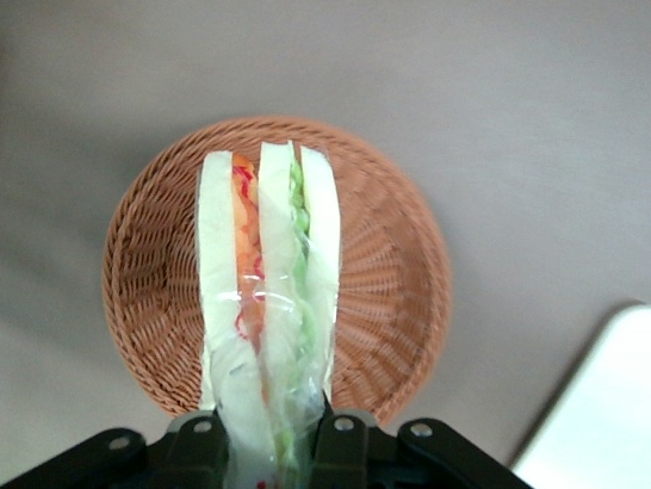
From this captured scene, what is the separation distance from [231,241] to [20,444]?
1.720 feet

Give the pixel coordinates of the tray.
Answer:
(631,421)

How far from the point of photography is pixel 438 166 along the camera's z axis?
0.405 meters

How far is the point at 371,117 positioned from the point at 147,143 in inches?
8.09

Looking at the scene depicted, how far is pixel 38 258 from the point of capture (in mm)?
457

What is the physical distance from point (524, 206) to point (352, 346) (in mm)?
200

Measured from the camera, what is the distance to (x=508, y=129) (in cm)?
39.4

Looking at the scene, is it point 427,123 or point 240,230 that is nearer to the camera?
point 240,230

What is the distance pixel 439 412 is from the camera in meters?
0.456

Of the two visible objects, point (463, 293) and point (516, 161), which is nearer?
point (516, 161)

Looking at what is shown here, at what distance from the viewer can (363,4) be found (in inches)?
15.03

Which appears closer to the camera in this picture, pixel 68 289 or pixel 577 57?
pixel 577 57

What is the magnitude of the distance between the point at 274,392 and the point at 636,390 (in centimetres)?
44.6

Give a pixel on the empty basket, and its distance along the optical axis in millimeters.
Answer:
[388,289], 420 millimeters

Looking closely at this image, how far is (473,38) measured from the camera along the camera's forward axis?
38.0 cm

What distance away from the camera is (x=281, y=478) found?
0.114 metres

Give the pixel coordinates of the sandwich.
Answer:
[267,289]

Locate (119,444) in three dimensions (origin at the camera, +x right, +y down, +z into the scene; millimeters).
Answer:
(-47, 46, 107)

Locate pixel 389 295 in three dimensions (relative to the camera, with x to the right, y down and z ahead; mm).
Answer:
(58, 46, 420)

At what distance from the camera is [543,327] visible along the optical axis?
429 millimetres
